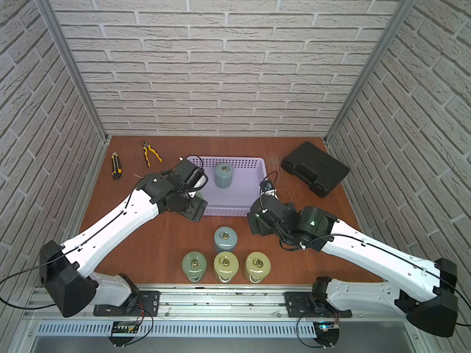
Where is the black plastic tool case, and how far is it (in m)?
(319, 172), 1.023 m
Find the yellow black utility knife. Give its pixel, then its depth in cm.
(116, 166), 108.9 cm
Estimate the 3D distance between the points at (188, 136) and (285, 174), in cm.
53.1
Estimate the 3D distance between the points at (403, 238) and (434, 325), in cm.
46.5
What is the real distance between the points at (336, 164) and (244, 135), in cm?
45.6
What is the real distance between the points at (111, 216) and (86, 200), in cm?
64.1
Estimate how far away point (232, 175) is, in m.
1.015
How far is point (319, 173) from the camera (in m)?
1.027
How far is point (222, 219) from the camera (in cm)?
94.6
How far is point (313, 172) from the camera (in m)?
1.023
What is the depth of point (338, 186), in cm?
104.7
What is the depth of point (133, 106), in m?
1.128
